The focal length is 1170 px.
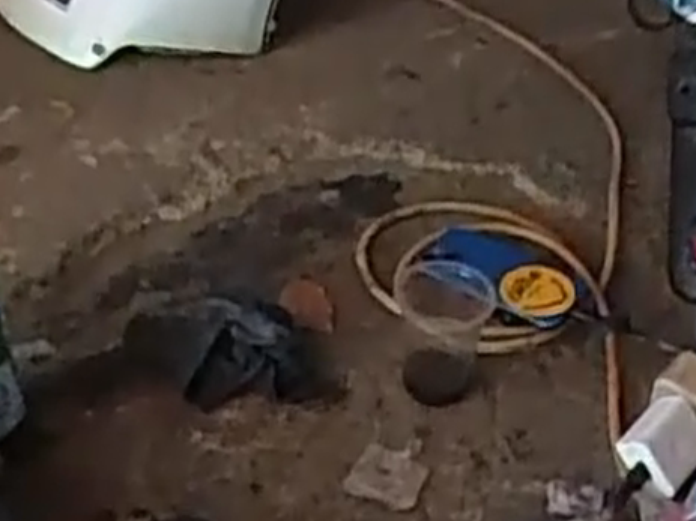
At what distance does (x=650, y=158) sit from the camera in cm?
107.8

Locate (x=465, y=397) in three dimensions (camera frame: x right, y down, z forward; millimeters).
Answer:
(87, 102, 862)

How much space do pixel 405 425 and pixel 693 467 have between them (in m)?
0.208

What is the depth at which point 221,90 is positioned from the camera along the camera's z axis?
1121mm

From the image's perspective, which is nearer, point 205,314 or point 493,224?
point 205,314

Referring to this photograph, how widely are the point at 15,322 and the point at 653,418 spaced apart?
0.480 meters

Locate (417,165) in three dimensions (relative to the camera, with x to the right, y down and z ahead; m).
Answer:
(0.064, -0.088, 1.083)

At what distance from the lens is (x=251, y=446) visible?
2.715 ft

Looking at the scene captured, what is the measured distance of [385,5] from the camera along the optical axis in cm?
130.9

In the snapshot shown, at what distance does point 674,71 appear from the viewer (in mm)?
1000

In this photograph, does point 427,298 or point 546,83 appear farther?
point 546,83

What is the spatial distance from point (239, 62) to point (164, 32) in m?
0.149

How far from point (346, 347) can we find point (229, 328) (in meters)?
0.095

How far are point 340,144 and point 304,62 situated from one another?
0.424 ft

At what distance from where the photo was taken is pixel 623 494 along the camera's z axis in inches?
30.09

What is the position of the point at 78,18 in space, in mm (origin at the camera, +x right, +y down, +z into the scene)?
(-257, -233, 1158)

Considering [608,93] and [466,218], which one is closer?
[466,218]

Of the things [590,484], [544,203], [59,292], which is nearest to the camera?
[590,484]

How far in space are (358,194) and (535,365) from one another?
10.26 inches

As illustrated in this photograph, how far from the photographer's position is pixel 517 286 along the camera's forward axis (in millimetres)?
902

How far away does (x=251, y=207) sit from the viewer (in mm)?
1026

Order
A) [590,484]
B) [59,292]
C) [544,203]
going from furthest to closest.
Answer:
1. [544,203]
2. [59,292]
3. [590,484]

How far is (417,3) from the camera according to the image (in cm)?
131.1
